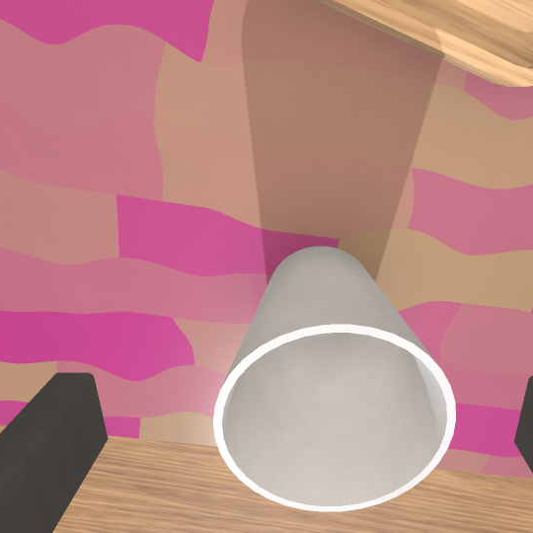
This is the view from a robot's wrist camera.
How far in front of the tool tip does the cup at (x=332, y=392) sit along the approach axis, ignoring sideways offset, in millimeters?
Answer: 94 millimeters
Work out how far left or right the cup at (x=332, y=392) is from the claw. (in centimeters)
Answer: 1.1 centimeters right
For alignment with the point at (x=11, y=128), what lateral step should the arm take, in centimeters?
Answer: 14.3 centimeters left
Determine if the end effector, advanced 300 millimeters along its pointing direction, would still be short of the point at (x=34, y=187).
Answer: no
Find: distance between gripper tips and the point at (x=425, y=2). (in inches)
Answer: 7.0 inches
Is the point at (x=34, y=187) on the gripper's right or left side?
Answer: left
